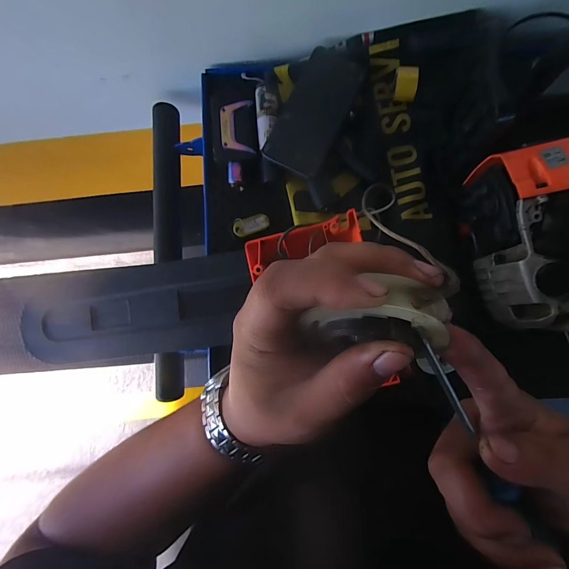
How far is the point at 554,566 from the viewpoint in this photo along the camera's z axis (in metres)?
0.14

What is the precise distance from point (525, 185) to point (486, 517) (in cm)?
25.9

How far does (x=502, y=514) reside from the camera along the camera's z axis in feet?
0.47

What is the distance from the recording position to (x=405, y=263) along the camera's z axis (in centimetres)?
13.1

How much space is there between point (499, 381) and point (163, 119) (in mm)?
537

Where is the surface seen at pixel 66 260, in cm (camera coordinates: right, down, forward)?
(-96.5, -11.0, 157.4)

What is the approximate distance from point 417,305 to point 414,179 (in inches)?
13.31

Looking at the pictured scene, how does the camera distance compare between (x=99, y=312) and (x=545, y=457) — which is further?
(x=99, y=312)

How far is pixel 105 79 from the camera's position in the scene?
2.632 ft

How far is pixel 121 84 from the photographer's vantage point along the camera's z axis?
2.747ft

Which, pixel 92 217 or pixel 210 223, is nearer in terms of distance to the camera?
pixel 210 223

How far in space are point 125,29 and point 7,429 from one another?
1.75 metres

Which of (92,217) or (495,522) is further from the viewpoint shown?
(92,217)

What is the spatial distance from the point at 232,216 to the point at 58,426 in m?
1.85

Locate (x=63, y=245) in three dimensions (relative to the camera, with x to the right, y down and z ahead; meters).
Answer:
(-0.953, -0.172, 1.532)

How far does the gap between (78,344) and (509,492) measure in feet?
1.55

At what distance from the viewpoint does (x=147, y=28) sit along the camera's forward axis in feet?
2.61

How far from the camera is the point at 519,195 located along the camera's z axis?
10.31 inches

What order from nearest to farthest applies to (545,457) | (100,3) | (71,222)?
(545,457) < (100,3) < (71,222)

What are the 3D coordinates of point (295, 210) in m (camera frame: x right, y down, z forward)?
(0.018, -0.098, 0.420)

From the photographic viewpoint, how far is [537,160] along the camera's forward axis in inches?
10.39

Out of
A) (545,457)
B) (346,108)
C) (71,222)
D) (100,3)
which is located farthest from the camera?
(71,222)

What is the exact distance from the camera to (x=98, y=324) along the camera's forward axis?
1.436ft
